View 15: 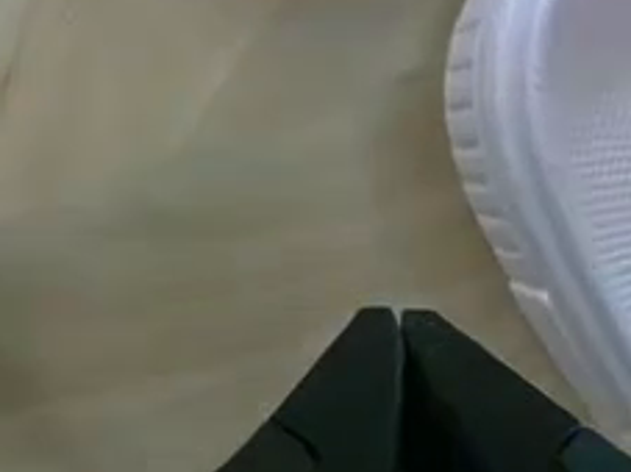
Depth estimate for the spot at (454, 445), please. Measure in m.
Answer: 0.076 m
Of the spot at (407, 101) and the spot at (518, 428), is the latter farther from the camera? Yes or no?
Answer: no
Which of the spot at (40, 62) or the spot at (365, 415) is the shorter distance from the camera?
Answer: the spot at (365, 415)
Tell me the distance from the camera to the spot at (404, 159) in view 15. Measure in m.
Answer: 0.286 m
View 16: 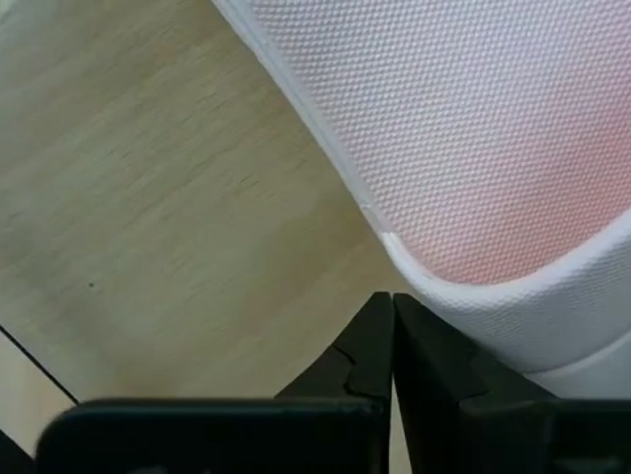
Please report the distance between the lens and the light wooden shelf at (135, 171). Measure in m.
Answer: 0.271 m
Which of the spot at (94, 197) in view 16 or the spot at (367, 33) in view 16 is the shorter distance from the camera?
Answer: the spot at (367, 33) in view 16
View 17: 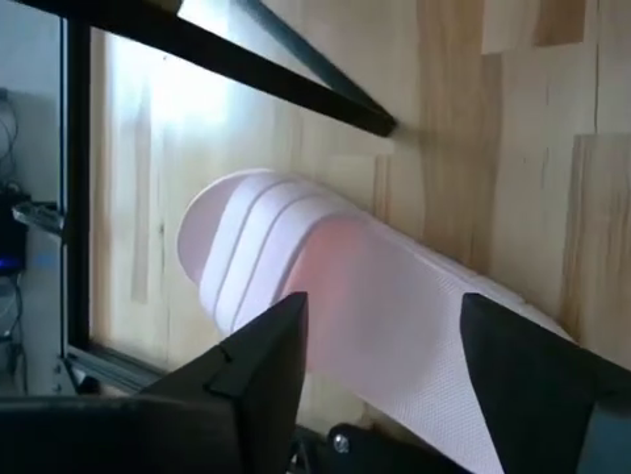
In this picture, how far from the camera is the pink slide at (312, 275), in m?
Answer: 0.201 m
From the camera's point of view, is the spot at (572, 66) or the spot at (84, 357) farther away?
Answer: the spot at (84, 357)
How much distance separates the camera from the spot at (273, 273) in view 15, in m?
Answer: 0.281 m
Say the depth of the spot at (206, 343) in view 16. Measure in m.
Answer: 0.295 m
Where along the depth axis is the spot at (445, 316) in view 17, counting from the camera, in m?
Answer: 0.187 m
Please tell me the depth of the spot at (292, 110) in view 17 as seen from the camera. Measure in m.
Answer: 0.265 m
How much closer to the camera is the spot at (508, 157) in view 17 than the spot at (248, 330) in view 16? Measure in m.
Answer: 0.104 m
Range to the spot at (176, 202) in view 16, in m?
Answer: 0.275 m
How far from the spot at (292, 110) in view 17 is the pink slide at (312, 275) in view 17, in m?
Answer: 0.116 m
